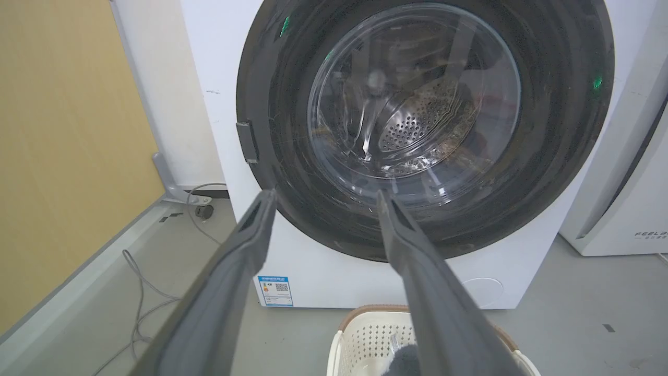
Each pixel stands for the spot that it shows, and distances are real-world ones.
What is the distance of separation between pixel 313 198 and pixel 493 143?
30.1 centimetres

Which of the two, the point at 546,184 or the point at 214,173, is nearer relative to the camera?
the point at 546,184

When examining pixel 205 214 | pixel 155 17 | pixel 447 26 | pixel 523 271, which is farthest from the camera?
pixel 205 214

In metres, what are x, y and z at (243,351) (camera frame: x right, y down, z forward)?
(-0.196, 0.383, 0.563)

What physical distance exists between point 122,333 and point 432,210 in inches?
31.23

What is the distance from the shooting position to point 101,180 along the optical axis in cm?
77.2

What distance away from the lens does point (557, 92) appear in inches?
12.21

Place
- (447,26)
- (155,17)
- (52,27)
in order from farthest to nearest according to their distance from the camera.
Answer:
(155,17) → (52,27) → (447,26)

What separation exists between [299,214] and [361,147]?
157 mm

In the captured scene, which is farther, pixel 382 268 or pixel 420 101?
pixel 382 268

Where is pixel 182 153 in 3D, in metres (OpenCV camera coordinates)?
(-0.597, -0.110, 1.026)

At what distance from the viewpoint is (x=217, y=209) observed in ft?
3.48

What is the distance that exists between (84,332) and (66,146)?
0.50 meters

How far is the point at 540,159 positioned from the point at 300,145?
1.147 feet

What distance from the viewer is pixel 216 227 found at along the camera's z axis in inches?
37.73

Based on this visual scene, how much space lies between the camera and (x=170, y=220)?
3.378 ft

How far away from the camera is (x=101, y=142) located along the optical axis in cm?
76.6

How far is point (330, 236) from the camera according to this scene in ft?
1.47

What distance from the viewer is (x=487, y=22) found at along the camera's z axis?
1.000 feet

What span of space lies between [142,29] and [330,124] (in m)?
0.83

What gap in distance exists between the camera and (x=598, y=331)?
1.764 feet

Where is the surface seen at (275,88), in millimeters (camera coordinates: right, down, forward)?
(-74, -123, 341)

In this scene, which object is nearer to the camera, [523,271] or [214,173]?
[523,271]
